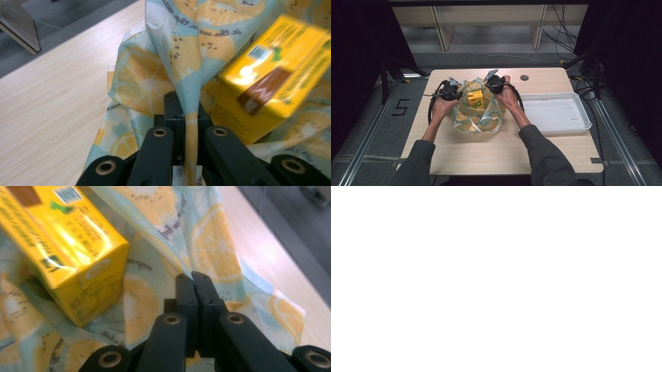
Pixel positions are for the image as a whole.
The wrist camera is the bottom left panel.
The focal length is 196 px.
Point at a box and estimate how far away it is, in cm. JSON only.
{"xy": [59, 234], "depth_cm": 9.1}
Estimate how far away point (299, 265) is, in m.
1.43
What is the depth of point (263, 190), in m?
1.65
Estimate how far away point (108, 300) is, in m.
0.16
